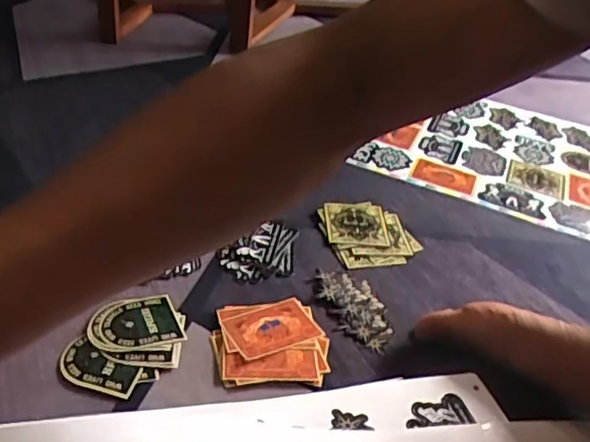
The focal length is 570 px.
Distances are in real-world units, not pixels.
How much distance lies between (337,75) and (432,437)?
268mm

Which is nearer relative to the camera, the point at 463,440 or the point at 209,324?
the point at 463,440

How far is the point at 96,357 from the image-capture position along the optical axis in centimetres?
45.8

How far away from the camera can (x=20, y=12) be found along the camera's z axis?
959 mm

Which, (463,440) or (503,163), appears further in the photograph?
(503,163)

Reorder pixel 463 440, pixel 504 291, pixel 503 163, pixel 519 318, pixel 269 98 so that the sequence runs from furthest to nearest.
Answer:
pixel 503 163
pixel 504 291
pixel 519 318
pixel 463 440
pixel 269 98

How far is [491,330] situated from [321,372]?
0.142 metres

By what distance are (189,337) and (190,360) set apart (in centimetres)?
2.3

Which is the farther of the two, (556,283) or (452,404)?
(556,283)

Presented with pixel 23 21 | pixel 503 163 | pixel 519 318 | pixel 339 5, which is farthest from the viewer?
pixel 339 5

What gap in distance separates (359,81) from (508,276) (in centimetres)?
38.8

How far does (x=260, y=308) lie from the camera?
0.524 metres

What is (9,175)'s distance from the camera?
0.671 metres

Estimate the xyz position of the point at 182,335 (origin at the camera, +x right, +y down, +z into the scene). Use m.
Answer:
(-0.097, 0.099, 0.488)

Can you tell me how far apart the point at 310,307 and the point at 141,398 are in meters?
0.173

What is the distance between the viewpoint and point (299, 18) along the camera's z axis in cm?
112.1

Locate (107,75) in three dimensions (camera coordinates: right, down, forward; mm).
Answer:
(-276, -215, 830)

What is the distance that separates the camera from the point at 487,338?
0.477 meters

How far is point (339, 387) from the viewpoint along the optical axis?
1.506ft

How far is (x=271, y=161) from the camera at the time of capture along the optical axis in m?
0.285

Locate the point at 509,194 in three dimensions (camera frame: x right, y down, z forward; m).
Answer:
(0.266, -0.033, 0.727)

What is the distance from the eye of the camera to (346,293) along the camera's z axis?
21.78 inches

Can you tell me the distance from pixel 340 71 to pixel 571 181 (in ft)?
1.981
